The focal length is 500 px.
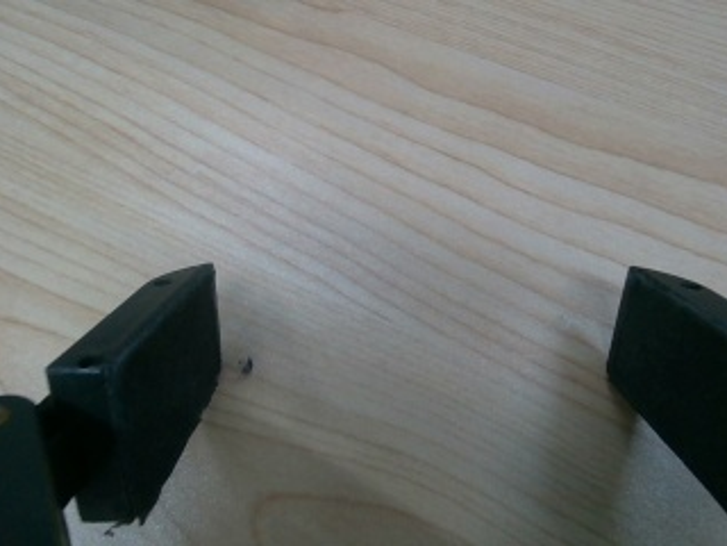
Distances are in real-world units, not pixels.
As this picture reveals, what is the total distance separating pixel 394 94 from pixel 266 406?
9.1 cm

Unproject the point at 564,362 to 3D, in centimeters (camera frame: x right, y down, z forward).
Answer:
(4.2, 1.9, 10.2)

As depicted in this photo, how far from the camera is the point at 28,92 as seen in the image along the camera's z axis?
5.53 inches

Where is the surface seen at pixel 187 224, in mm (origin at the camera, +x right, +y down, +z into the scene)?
(-42, -12, 119)

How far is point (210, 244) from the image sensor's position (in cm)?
11.6

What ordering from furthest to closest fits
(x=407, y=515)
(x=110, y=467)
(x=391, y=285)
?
(x=391, y=285), (x=407, y=515), (x=110, y=467)

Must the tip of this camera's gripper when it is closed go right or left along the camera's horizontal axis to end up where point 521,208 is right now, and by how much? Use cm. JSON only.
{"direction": "right", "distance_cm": 2.9}

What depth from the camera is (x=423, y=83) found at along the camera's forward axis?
140mm

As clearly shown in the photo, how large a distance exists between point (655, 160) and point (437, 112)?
58 mm

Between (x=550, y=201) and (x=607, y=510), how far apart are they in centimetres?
6.9

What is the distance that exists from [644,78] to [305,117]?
98 mm

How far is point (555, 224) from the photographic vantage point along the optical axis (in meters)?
0.118

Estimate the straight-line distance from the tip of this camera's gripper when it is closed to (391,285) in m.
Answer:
0.005

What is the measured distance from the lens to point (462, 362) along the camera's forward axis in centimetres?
10.3

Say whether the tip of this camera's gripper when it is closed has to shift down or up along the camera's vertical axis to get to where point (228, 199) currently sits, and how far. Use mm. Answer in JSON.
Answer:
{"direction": "up", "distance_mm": 25}

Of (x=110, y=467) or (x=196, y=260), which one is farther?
(x=196, y=260)

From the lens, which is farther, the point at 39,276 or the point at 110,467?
the point at 39,276

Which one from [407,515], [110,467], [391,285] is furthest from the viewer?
[391,285]

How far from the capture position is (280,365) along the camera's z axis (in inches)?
4.04

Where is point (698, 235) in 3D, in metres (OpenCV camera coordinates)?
(0.080, -0.009, 0.116)

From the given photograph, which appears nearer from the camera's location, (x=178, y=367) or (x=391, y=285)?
(x=178, y=367)

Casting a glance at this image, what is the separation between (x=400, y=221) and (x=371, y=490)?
0.060 m

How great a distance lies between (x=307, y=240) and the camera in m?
0.117

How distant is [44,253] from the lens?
115mm

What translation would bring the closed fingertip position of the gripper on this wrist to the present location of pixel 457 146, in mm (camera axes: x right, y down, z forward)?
(16, -40, 17)

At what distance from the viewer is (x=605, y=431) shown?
96 millimetres
